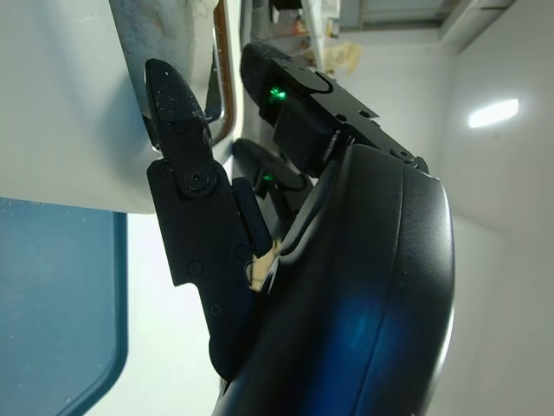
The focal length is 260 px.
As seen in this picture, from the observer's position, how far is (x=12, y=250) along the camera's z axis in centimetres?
19.8

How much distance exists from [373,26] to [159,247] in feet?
16.194

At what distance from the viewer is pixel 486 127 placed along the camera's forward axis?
3.128 metres

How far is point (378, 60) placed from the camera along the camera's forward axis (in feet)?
13.192

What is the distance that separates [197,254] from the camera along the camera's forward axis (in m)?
0.074

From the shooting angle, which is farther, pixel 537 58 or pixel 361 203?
pixel 537 58

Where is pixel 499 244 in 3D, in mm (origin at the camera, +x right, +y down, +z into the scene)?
(2559, 457, 2834)

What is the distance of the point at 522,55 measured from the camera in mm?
2602

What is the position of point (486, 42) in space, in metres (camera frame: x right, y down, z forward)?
(2.760, -2.025, 3.193)

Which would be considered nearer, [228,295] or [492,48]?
[228,295]

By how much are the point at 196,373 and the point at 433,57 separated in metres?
4.891

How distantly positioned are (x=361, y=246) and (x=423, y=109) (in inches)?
185.63

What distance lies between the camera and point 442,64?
12.468 ft

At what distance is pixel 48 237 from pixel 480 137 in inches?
166.71

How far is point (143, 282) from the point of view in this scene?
1.148ft

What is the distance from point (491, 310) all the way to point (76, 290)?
3905mm

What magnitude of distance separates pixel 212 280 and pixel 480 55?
4.654 metres

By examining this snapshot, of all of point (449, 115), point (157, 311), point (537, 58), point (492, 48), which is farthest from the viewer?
point (449, 115)

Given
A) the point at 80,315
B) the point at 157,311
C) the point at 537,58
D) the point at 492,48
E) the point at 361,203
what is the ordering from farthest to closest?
the point at 492,48 → the point at 537,58 → the point at 157,311 → the point at 80,315 → the point at 361,203

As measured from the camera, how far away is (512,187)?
8.836 feet

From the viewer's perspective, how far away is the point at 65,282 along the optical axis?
245 mm

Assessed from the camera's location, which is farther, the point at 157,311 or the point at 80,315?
the point at 157,311

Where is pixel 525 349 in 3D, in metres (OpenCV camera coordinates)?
(2.452, 1.391, 2.371)
